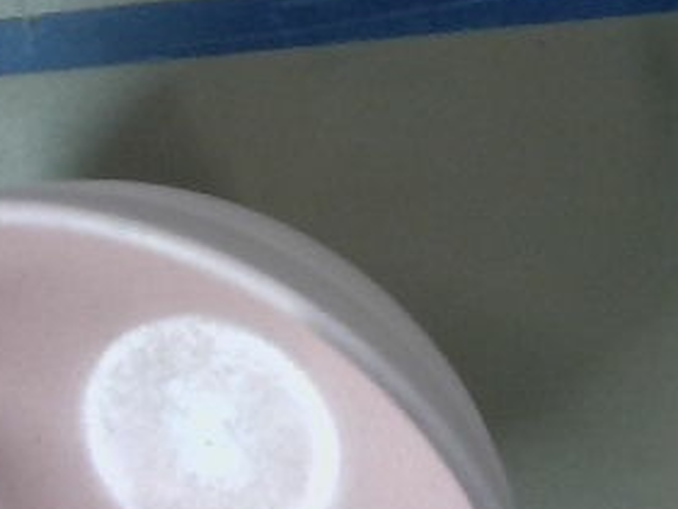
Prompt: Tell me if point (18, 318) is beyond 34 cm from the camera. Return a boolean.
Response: False

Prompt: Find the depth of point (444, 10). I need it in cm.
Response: 17.8 cm

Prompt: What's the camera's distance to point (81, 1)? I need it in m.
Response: 0.187 m

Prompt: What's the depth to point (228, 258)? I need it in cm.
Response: 14.8 cm

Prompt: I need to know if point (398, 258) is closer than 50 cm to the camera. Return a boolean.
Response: True

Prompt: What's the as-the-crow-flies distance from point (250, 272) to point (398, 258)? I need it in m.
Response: 0.054 m

